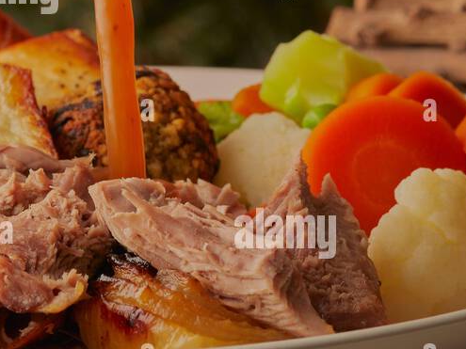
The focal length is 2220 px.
please estimate depth for the stuffing ball @ (161,134)
Report lengths in millimeters. Number only.
=> 554
please estimate depth for the cauliflower floret @ (436,247)
Report lengths in millimeters. Number only.
=> 485
please estimate depth for the roast potato @ (158,313)
Report lengths in millimeters. Number only.
=> 453
please estimate depth for the carrot slice @ (377,151)
Report lengths in millimeters. Number only.
=> 540
please estimate depth for the spot at pixel (90,301)
Report lengths in millimeters. Number only.
=> 466
please estimate depth for the spot at pixel (313,223)
Report lengths in millimeters. Number only.
=> 467
